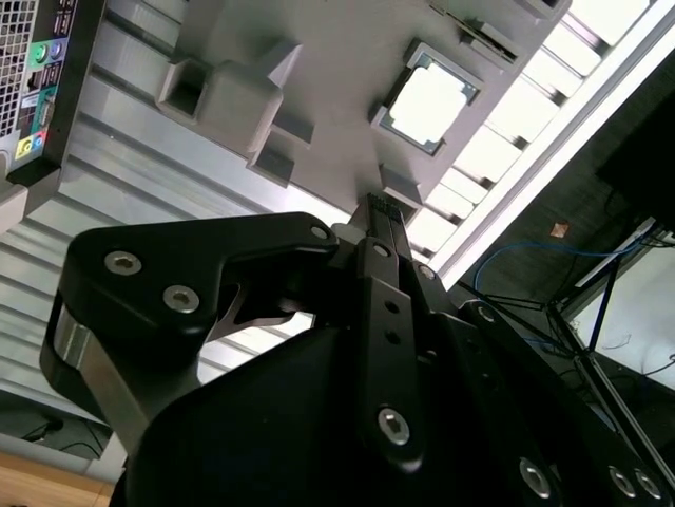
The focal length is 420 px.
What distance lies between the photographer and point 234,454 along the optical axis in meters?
0.057

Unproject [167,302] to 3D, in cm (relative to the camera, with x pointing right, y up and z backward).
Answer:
(-3.0, -0.9, -7.4)

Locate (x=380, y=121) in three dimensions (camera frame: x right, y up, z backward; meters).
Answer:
(0.031, 0.093, -0.299)

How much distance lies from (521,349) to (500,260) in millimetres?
1390

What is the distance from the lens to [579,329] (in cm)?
133.5

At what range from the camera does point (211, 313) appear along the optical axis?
3.02 inches

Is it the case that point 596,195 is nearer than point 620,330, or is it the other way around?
point 596,195

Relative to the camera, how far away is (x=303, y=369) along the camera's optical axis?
0.252 feet

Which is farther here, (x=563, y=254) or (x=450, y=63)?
(x=563, y=254)

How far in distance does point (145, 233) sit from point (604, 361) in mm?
1762

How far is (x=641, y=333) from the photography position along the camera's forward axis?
1.365 meters

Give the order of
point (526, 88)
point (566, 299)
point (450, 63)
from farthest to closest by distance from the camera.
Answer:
1. point (566, 299)
2. point (526, 88)
3. point (450, 63)

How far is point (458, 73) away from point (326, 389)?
0.872 feet

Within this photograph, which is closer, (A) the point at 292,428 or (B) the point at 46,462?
(A) the point at 292,428

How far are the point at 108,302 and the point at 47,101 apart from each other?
291 mm

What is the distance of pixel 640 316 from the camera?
4.343 feet

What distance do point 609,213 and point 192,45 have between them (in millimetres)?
1388

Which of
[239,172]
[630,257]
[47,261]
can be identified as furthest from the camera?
[630,257]

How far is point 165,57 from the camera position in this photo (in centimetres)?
29.5

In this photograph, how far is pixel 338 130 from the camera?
12.40 inches

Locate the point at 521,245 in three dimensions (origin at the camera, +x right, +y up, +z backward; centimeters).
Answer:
(61.1, 2.0, -137.3)

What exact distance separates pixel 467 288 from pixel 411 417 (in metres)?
1.348

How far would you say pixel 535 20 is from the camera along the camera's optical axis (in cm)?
27.2
